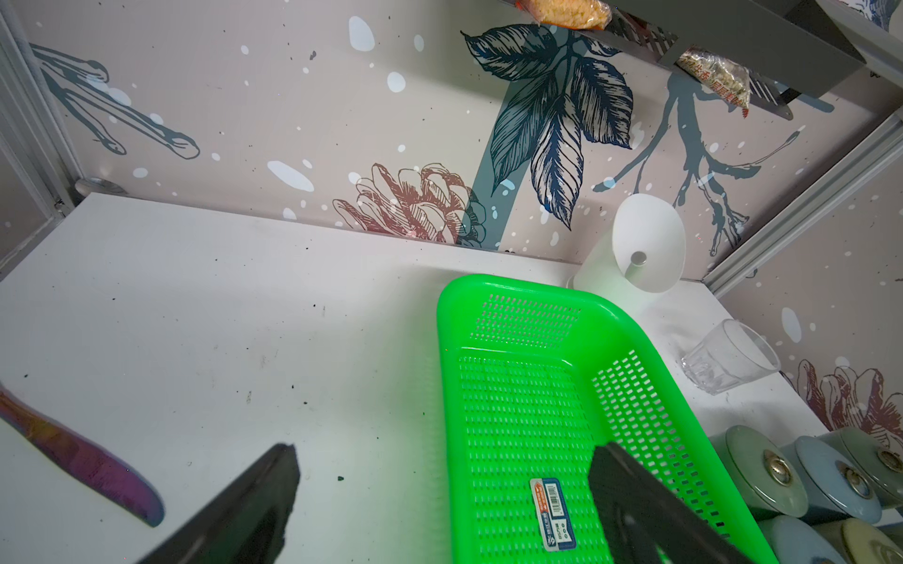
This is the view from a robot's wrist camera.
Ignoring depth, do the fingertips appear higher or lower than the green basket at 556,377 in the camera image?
lower
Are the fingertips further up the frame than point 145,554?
yes
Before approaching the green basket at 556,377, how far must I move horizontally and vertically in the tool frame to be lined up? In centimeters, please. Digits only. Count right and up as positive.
(14.4, -20.9)
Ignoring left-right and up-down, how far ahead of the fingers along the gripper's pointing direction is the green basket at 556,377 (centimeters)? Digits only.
25.0
